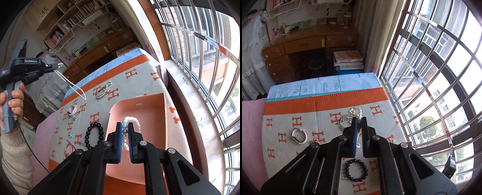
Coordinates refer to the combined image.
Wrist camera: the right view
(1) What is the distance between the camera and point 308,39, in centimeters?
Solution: 74.1 centimeters
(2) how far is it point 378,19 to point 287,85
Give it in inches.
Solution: 28.1 inches
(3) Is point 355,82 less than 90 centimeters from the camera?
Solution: Yes
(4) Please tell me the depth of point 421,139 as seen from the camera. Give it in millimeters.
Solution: 566 millimeters
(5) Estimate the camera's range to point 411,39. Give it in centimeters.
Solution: 54.9 centimeters
